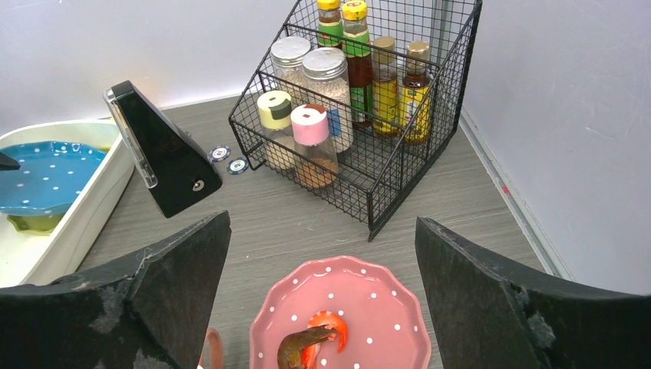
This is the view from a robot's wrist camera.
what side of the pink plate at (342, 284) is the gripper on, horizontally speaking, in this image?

left

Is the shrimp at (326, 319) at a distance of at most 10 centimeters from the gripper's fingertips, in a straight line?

No.

